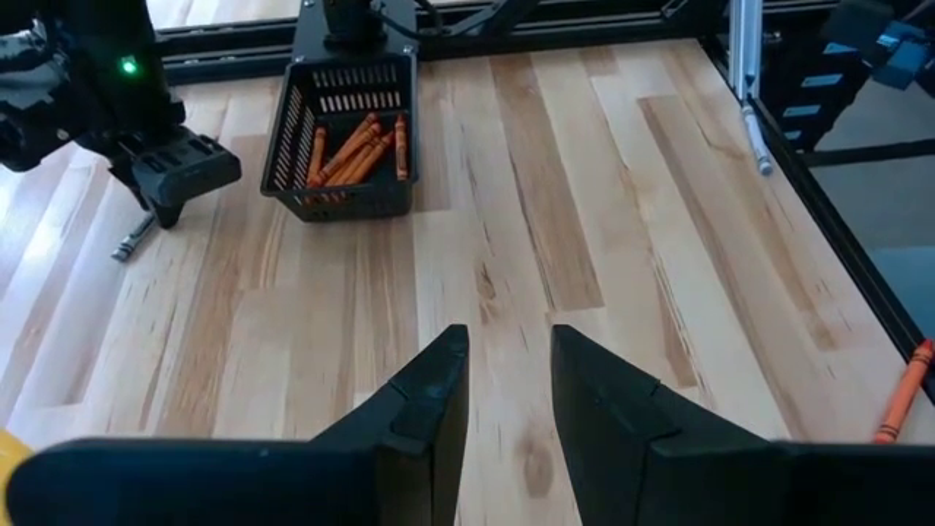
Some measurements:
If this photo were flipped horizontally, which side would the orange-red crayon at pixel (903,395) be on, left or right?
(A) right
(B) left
B
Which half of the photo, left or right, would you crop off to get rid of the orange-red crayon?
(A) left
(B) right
B
